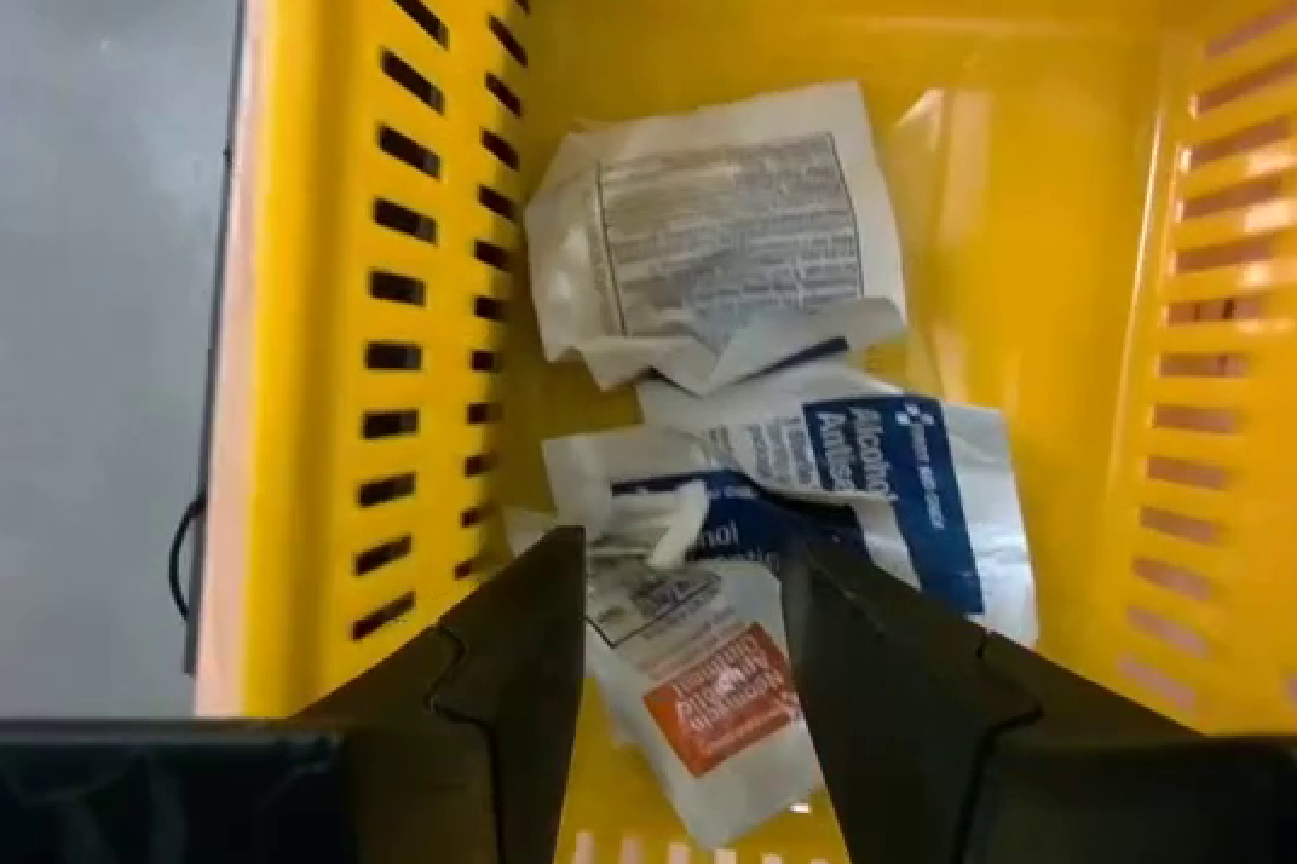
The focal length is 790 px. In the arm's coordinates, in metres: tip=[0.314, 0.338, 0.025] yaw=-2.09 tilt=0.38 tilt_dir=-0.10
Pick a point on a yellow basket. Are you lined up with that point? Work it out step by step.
Yellow basket: pixel (1075, 267)
Going straight down, the gripper lands at: (691, 578)
Error right in the image ≈ 0.054 m
Error up in the image ≈ 0.043 m
Image right, in the arm's axes = (cos(yaw), sin(yaw)) = (cos(-2.09), sin(-2.09)) = (-0.496, -0.868)
Image up, in the arm's axes = (-sin(yaw), cos(yaw)) = (0.868, -0.496)
Move = error right × image right + error up × image up = 0.054 × (-0.496, -0.868) + 0.043 × (0.868, -0.496) = (0.011, -0.068) m
Goal = tip + move = (0.314, 0.338) + (0.011, -0.068) = (0.325, 0.270) m
Distance to move = √(0.011² + (-0.068)²) = 0.069 m
Lined up (within 0.02 m)? 0.069 ≥ 0.02, so no
